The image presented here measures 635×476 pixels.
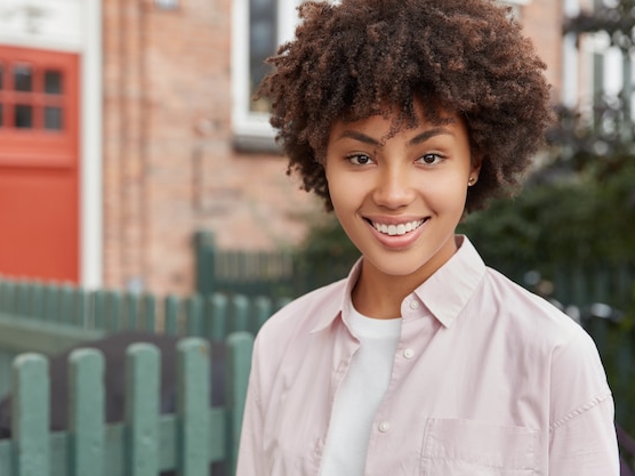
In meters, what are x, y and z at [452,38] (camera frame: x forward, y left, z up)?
(1.48, -0.21, 0.30)

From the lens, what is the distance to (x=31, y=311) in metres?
4.67

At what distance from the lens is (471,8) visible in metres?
1.53

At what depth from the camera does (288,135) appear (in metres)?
1.75

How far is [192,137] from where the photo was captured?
26.5 ft

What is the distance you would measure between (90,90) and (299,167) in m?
6.09

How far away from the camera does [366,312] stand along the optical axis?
1.62m

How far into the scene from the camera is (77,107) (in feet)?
24.9

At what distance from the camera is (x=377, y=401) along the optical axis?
1.51 metres

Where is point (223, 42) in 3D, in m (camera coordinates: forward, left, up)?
(8.29, 0.81, 1.67)

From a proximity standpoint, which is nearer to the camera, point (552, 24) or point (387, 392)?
point (387, 392)

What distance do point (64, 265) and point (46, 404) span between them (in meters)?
5.29

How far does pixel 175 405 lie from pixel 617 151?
10.9 ft

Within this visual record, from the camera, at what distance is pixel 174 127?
7971 millimetres

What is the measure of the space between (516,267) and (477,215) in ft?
1.33

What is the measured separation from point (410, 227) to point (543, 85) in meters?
0.33

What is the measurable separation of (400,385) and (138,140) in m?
6.58

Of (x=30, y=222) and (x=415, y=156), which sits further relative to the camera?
(x=30, y=222)

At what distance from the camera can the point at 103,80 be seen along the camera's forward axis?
7574mm

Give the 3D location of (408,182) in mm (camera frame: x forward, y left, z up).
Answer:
(1463, -137, 84)

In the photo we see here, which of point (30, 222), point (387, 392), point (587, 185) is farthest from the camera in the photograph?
point (30, 222)

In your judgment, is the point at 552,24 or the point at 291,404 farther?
the point at 552,24

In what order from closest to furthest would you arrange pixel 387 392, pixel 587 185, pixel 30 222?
pixel 387 392
pixel 587 185
pixel 30 222
